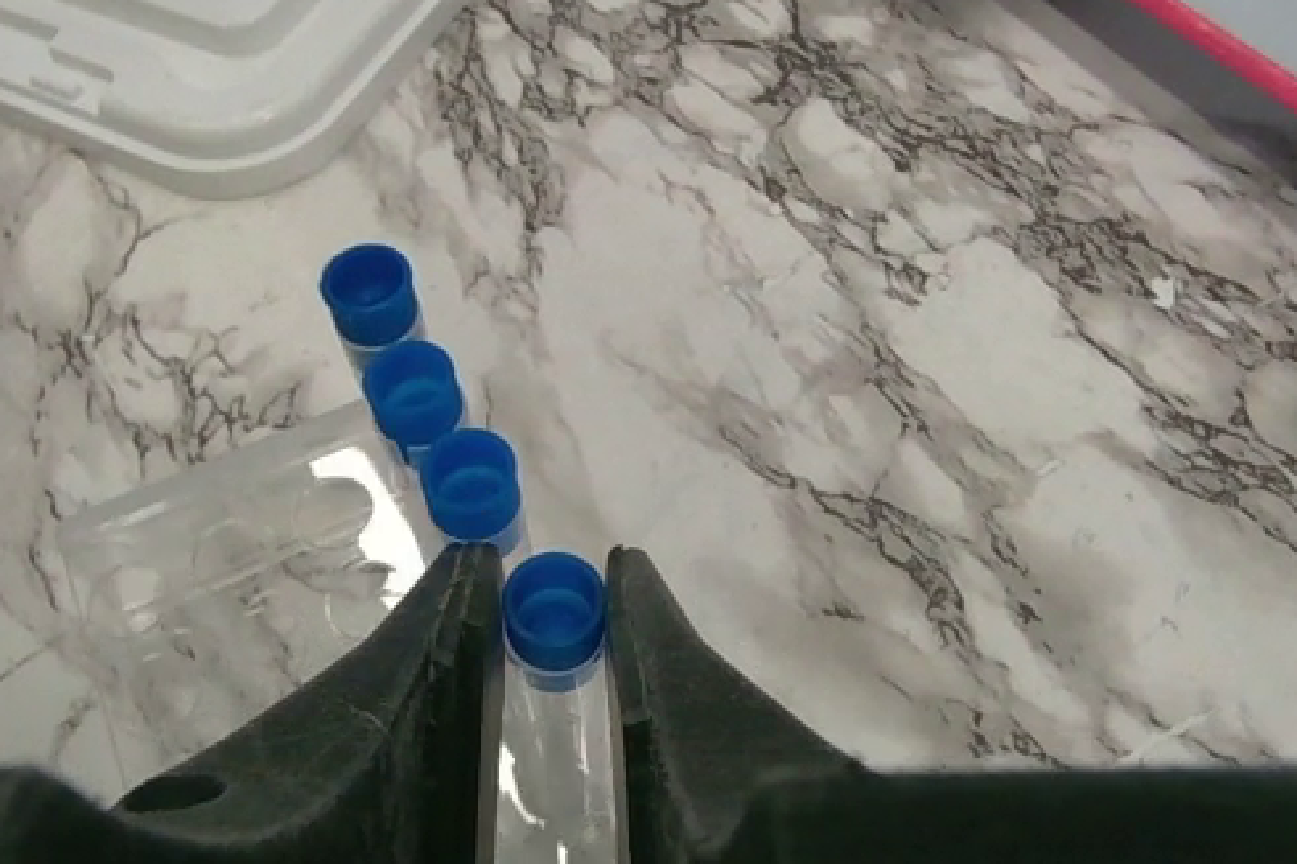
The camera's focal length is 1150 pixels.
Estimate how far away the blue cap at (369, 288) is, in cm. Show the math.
Actual size ≈ 1.5 cm
Opposite edges: (349, 248), (395, 340)
Size in pixels = √((395 − 349)² + (340 − 248)²) = 103 px
Distance = focal length × actual size ÷ size in pixels = 1150 × 1.5 ÷ 103 = 16.7 cm
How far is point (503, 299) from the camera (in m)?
0.272
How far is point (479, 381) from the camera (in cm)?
26.0
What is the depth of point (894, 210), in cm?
28.0
